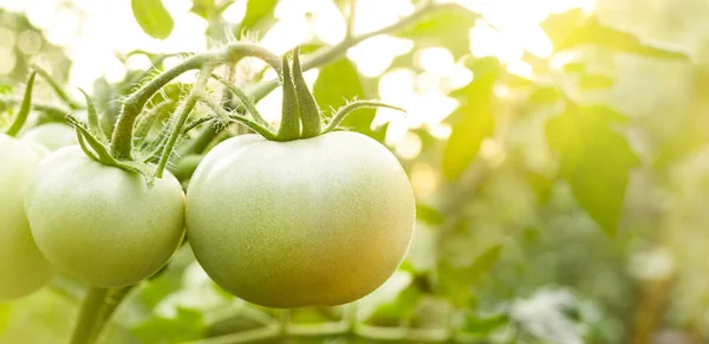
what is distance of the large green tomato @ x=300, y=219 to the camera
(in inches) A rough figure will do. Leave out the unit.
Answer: 13
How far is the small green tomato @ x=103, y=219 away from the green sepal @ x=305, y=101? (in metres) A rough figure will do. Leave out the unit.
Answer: 0.07
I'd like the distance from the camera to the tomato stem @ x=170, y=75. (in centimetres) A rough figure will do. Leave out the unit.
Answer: 33
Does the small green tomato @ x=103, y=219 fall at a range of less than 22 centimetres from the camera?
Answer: No
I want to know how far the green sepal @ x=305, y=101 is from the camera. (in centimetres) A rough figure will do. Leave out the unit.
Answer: 34
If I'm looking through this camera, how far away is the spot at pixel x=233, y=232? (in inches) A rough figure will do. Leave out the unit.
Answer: 13
